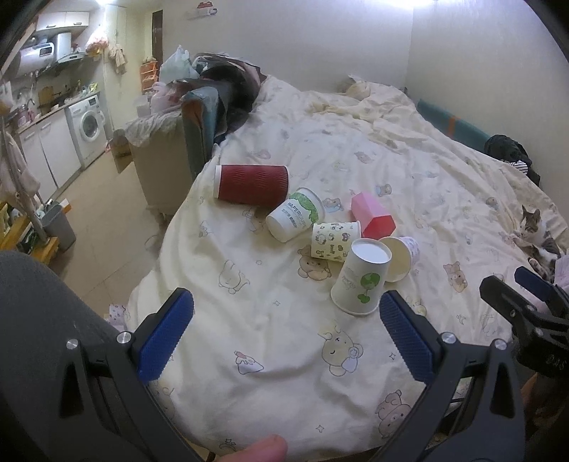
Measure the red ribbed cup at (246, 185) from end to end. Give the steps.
Physical size ~ 12.7 cm
Endpoints: (214, 185), (288, 187)
Apparent size = sqrt((288 - 214)**2 + (187 - 185)**2) = 74 px
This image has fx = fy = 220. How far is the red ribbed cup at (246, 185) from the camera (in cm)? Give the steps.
Depth = focal length * physical size / apparent size = 220 * 12.7 / 74 = 37.8 cm
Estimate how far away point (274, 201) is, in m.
0.382
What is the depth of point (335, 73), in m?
1.374
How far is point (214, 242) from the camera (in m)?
0.300
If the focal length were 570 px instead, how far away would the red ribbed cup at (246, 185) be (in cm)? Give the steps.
Depth = focal length * physical size / apparent size = 570 * 12.7 / 74 = 97.8 cm
